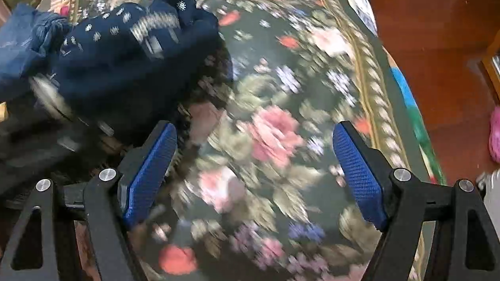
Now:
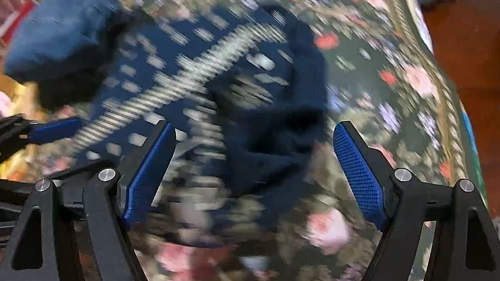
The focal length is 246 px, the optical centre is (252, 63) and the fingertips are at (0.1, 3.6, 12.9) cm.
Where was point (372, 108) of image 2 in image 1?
[269, 72]
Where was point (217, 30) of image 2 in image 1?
[122, 24]
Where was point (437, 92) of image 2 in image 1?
[353, 50]
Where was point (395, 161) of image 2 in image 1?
[298, 121]
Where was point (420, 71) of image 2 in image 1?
[331, 32]
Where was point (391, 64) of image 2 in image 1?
[294, 29]
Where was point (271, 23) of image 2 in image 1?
[167, 11]
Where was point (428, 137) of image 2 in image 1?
[341, 94]
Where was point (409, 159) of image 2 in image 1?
[315, 117]
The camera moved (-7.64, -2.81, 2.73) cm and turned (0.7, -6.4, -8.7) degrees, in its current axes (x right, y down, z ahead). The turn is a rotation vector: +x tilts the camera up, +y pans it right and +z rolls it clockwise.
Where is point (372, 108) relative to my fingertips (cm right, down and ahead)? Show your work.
Match in image 1: (269, 72)
Lens distortion: too large to triangulate
Depth by eye ≈ 22.0 cm
Right of the camera ≈ 12.0 cm
Down from the camera ≈ 4.5 cm
From the fingertips = (right, down, depth) − fingertips = (12.0, 4.5, 22.0) − (0.1, 3.6, 12.9) = (11.9, 0.9, 9.1) cm
Would the fingertips close on that exact spot? no
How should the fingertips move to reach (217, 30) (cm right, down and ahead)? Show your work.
Match in image 1: (122, 24)
Lens distortion: too large to triangulate
Depth by eye ≈ 19.4 cm
Right of the camera = (x − centre x) × depth / focal length = (217 − 252) × 19.4 / 246 = -2.8 cm
Down from the camera = (y − centre y) × depth / focal length = (30 − 63) × 19.4 / 246 = -2.6 cm
From the fingertips = (right, down, depth) − fingertips = (-2.8, -2.6, 19.4) − (0.1, 3.6, 12.9) = (-2.9, -6.2, 6.5) cm
Would the fingertips close on that exact spot? no
